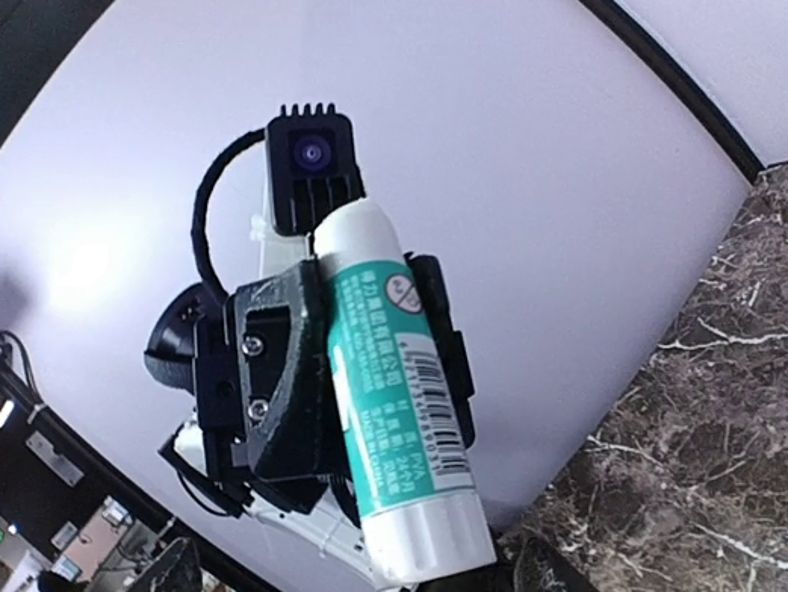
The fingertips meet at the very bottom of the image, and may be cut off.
With 0.03 meters more along my pointing direction, would I still be short of the glue stick seen at 394,423?
A) No
B) Yes
A)
My camera shows the glue stick seen at 394,423; should I move up or down in this frame to point straight at it?
A) up
B) down
A)
